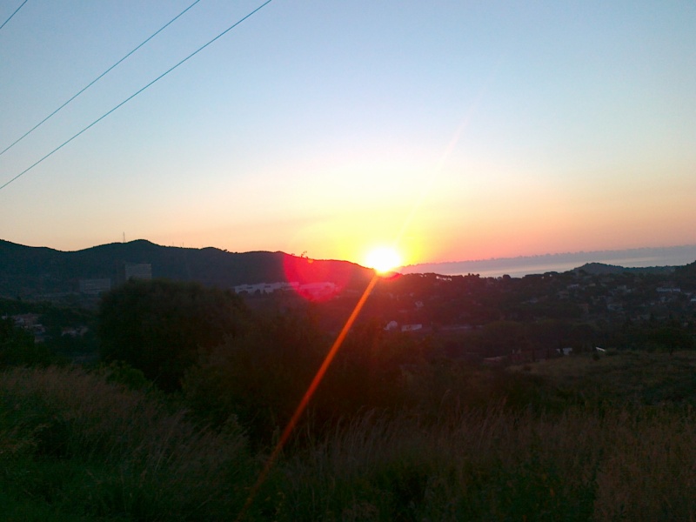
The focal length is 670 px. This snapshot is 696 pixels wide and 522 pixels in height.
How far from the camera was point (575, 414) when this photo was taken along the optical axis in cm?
964

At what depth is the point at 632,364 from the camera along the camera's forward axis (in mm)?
25312

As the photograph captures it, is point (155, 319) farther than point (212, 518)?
Yes

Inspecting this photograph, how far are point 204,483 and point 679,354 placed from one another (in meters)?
24.3

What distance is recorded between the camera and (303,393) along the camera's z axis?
13.3 meters

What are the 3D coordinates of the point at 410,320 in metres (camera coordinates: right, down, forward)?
(3.71, 3.55, 39.88)

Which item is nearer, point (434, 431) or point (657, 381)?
point (434, 431)

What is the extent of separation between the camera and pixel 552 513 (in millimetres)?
4496

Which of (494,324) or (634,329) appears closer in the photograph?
(634,329)

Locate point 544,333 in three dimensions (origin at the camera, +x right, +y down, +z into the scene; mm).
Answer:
(10844, 4015, 37000)

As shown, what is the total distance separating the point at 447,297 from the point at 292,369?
36011 millimetres

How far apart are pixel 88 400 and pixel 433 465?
572cm

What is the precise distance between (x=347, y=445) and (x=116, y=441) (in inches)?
111

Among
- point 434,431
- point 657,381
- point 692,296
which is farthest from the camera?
point 692,296

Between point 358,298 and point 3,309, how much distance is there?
17.8m

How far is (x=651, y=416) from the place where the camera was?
9250mm

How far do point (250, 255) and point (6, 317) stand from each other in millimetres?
27463

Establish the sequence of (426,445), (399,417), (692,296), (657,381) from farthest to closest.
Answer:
(692,296), (657,381), (399,417), (426,445)

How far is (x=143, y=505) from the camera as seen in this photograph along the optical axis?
6.08 meters

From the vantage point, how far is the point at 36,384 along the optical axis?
36.2 feet

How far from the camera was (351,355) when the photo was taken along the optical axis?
14.1 m

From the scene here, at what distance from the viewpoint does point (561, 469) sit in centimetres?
553

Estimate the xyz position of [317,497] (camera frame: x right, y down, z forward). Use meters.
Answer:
(-0.29, 2.25, 6.36)
